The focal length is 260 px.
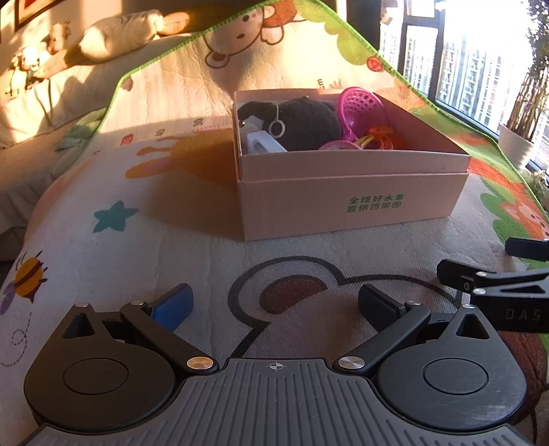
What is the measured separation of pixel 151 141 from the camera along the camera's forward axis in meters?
0.328

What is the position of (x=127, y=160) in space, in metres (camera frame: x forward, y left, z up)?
(0.284, 0.191, 0.085)

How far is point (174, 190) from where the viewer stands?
234 mm

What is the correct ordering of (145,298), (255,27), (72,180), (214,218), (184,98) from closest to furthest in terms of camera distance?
1. (145,298)
2. (214,218)
3. (72,180)
4. (255,27)
5. (184,98)

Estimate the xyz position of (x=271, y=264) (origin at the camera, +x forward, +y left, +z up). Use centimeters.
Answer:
(17.3, 0.3, -2.6)

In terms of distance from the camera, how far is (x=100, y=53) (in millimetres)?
721

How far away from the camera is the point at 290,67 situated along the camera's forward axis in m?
0.501

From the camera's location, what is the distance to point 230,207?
0.218m

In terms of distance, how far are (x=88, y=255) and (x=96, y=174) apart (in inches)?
6.03

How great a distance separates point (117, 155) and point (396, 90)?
1.941ft

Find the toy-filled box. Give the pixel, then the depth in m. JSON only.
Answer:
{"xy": [343, 191], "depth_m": 0.169}

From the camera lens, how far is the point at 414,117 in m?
0.233

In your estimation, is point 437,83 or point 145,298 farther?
point 437,83

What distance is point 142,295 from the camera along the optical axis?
0.486 feet

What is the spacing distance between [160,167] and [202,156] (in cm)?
5.2

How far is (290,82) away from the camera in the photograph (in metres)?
0.521

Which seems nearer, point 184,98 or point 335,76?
point 335,76

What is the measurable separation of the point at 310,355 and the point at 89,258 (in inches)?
6.87
